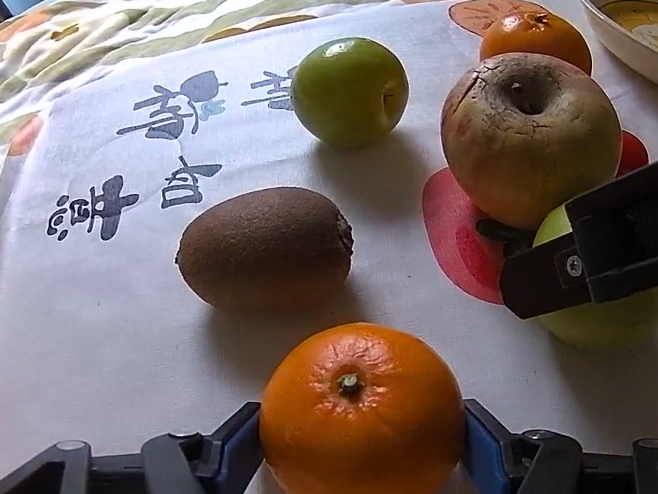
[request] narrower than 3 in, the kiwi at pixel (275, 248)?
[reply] Yes
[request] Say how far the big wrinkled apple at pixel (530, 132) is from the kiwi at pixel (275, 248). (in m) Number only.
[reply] 0.098
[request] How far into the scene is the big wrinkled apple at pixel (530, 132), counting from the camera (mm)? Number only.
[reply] 168
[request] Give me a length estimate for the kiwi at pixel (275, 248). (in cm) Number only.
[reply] 6.4
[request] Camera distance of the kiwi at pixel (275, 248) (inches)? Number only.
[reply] 7.0
